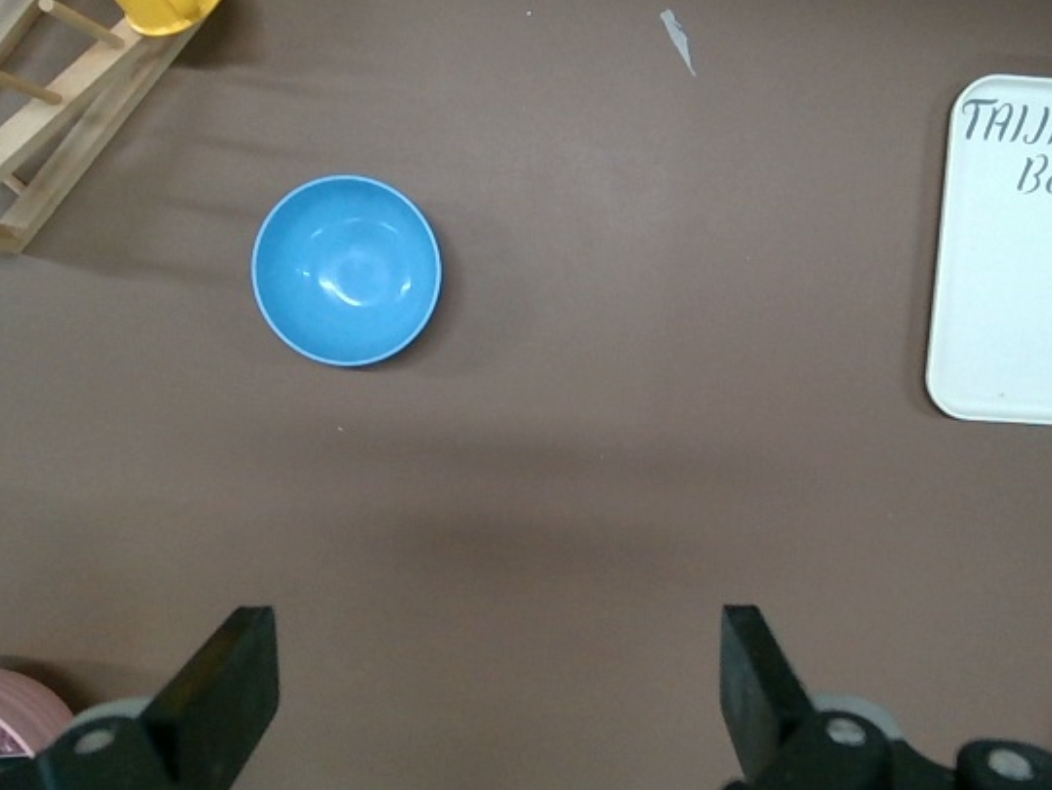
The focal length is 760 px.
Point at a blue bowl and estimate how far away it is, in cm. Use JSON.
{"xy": [345, 251], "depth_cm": 56.9}
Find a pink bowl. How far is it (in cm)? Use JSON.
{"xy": [12, 699], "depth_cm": 54.4}
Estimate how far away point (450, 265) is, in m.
0.585
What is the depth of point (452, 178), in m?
0.581
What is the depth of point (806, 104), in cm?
57.7
